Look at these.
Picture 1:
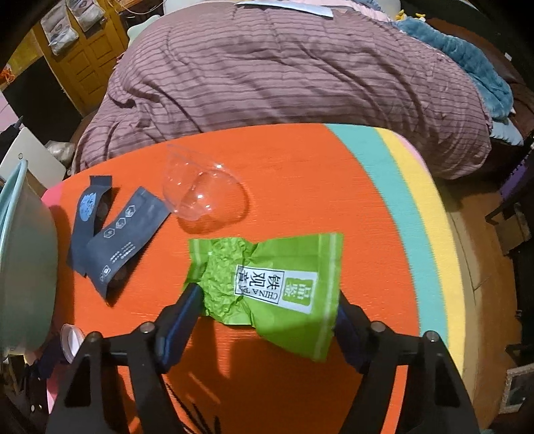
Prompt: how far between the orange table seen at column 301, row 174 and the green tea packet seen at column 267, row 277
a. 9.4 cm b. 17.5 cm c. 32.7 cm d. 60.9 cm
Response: a. 9.4 cm

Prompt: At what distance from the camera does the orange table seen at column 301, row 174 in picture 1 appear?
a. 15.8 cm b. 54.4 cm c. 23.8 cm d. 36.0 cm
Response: a. 15.8 cm

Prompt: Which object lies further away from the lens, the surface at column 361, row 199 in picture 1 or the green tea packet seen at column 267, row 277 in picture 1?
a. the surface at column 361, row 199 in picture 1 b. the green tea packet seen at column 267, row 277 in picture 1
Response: a. the surface at column 361, row 199 in picture 1

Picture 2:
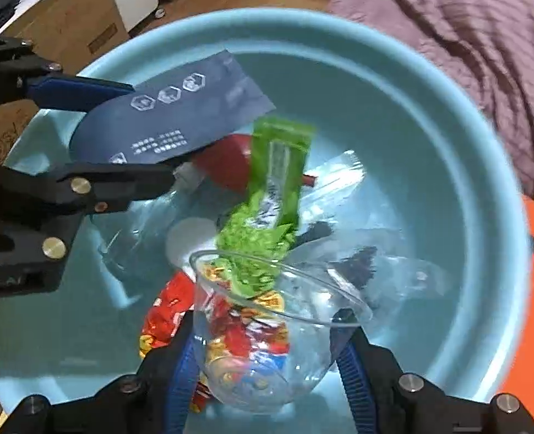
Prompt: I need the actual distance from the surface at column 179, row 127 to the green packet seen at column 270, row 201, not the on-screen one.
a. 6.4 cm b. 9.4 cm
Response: a. 6.4 cm

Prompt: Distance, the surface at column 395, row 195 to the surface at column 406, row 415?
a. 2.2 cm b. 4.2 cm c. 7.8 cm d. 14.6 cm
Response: d. 14.6 cm

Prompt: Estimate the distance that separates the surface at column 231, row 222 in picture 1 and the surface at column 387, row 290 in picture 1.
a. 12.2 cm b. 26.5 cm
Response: a. 12.2 cm

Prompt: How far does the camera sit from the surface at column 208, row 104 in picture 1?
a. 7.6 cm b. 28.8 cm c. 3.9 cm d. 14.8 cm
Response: b. 28.8 cm

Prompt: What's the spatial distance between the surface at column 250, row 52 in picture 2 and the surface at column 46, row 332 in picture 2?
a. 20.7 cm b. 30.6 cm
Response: a. 20.7 cm

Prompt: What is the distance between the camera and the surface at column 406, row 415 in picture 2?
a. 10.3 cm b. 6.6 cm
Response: b. 6.6 cm

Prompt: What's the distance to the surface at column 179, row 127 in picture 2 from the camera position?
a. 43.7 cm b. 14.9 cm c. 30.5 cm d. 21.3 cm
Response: b. 14.9 cm

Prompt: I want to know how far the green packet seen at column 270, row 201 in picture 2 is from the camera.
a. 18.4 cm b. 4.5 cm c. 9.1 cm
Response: a. 18.4 cm

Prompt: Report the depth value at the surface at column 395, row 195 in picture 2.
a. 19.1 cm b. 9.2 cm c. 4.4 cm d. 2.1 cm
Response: a. 19.1 cm

